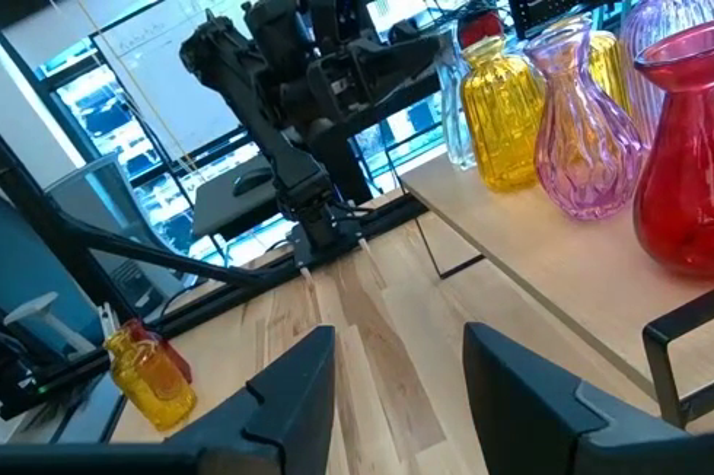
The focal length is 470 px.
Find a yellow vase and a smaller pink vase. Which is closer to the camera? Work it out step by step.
Yellow vase: pixel (500, 89), depth ≈ 35.0 cm
Smaller pink vase: pixel (590, 152), depth ≈ 27.4 cm
Depths: 27.4 < 35.0
Closer: smaller pink vase
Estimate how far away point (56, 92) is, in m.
3.342
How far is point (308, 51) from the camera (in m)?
0.503
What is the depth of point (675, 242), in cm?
20.6
